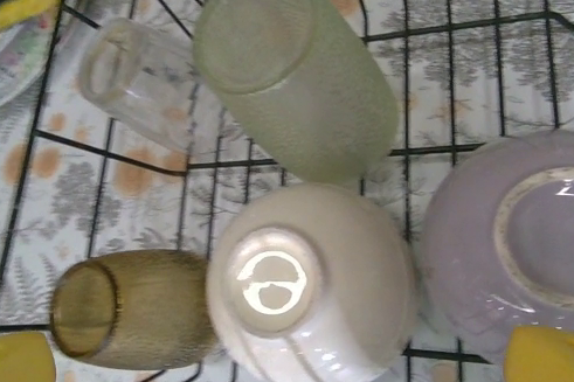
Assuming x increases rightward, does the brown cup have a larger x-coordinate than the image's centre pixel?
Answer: No.
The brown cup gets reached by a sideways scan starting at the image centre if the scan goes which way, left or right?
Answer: Left.
